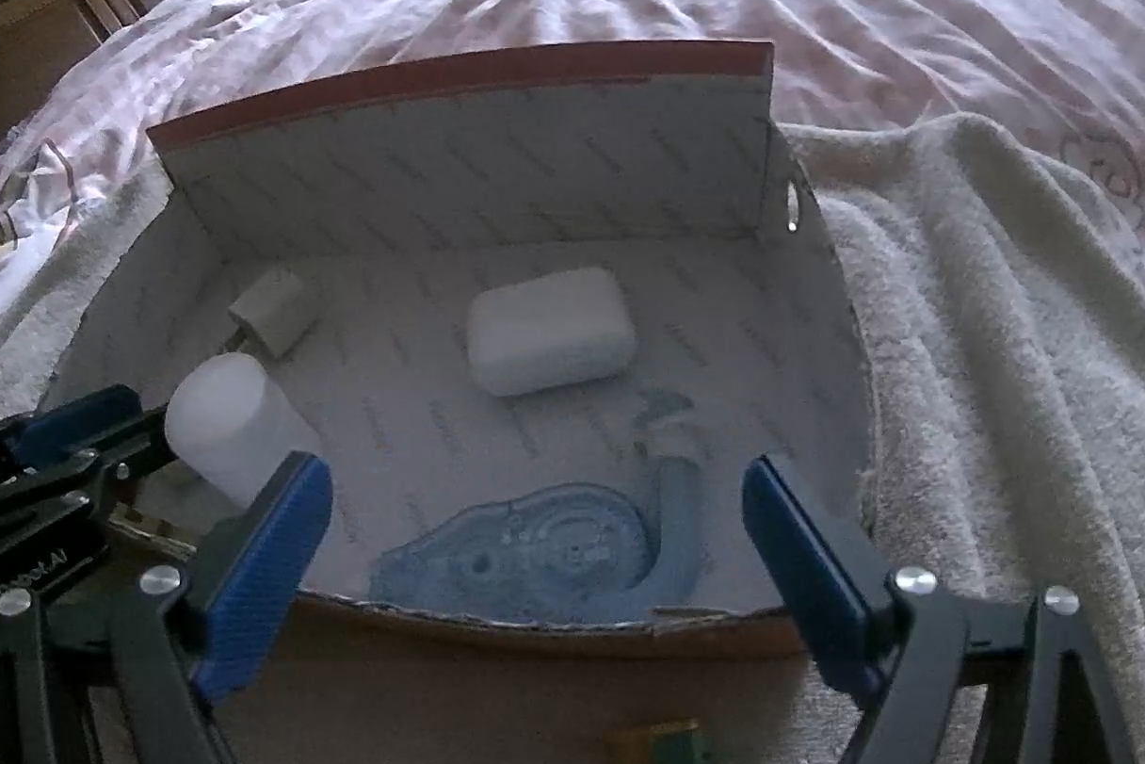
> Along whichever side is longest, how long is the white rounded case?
roughly 2.2 inches
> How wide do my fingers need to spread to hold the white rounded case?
roughly 1.6 inches
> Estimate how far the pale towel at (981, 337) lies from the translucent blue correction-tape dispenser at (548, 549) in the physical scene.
roughly 6.7 inches
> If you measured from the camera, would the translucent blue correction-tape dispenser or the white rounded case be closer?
the translucent blue correction-tape dispenser
